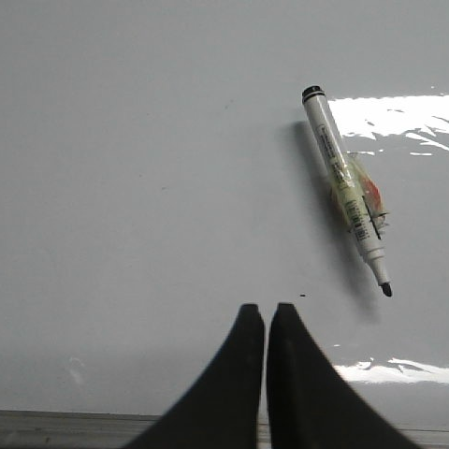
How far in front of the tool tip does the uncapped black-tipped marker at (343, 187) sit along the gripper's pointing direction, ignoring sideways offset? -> 15.7 cm
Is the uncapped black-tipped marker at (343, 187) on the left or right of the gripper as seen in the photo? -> right
